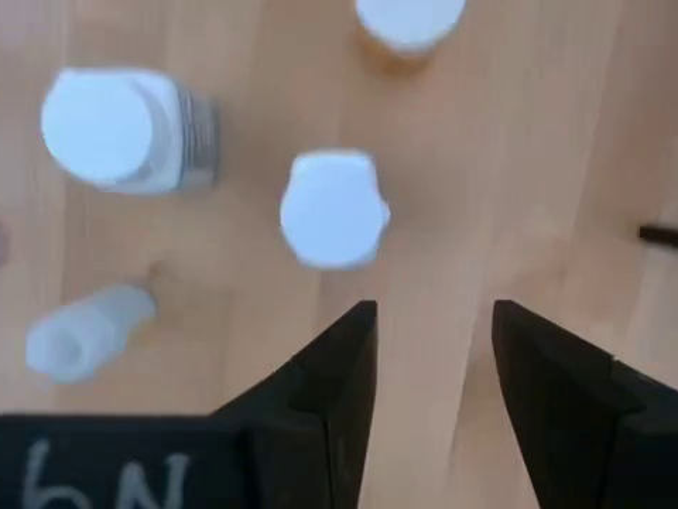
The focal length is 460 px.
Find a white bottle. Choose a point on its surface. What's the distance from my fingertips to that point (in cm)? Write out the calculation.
Where the fingertips would meet: pixel (430, 333), depth: about 10.9 cm
White bottle: pixel (78, 338), depth: about 19.4 cm
Forward = object depth - fingertip depth = 19.4 - 10.9 = 8.5 cm
Right of the fingertips: about -14.2 cm
Down from the fingertips: about 1.7 cm
Distance = sqrt(forward^2 + right^2 + down^2) = sqrt(8.5^2 + (-14.2)^2 + 1.7^2) = 16.6 cm
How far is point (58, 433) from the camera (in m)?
0.034
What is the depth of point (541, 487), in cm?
8.0
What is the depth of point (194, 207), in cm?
24.8
